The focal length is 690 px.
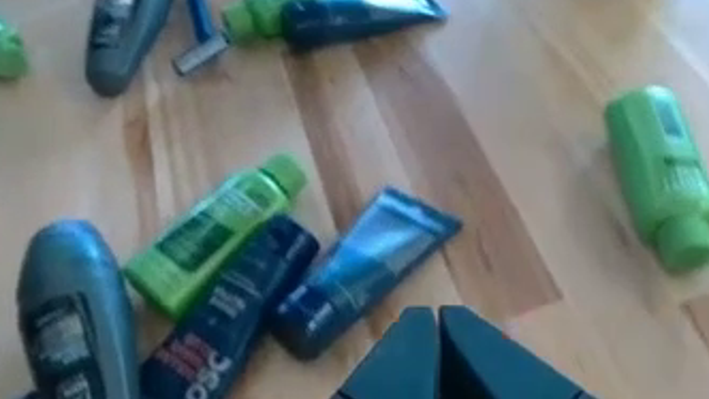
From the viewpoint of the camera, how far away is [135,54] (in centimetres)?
43.3

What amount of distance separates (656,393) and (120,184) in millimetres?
287

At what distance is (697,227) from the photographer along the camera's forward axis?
0.289 m

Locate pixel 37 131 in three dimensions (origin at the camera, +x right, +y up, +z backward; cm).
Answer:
(-19.1, 4.1, -42.2)

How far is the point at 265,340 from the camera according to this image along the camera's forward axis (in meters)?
0.308

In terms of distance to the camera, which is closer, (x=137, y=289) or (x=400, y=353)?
(x=400, y=353)

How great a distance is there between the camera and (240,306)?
0.298 metres

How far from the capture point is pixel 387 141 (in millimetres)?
378

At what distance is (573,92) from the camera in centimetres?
38.3

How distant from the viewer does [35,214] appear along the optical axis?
378mm

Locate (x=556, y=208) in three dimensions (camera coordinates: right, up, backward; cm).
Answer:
(9.9, -0.4, -33.4)

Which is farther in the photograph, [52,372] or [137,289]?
[137,289]

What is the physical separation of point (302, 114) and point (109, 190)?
0.114m

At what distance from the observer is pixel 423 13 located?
0.437 meters

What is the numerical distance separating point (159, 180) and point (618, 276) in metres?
0.243

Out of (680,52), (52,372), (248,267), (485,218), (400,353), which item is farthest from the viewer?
(680,52)

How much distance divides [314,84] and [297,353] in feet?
0.604

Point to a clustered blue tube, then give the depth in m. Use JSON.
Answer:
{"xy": [366, 269], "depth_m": 0.302}
